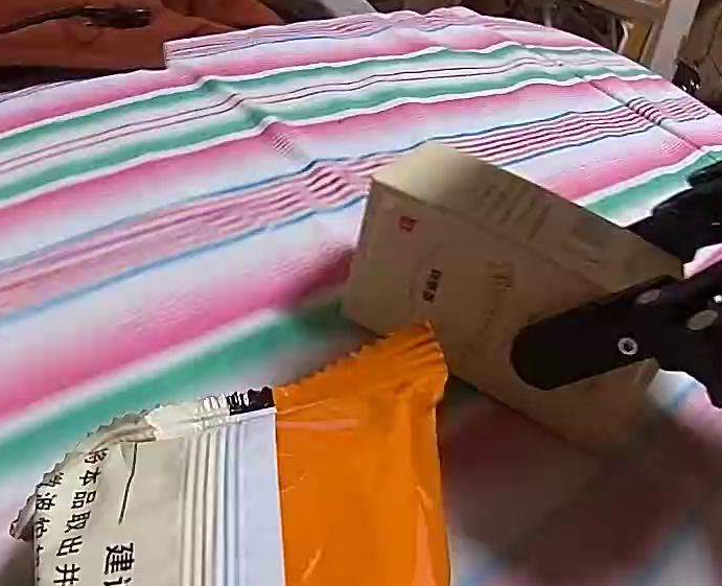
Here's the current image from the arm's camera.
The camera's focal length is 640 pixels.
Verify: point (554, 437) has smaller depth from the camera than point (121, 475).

no

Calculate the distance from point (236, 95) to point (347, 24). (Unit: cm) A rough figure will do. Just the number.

18

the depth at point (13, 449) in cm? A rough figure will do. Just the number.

15

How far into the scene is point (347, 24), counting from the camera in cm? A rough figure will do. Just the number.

47

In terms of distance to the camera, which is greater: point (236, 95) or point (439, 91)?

point (439, 91)

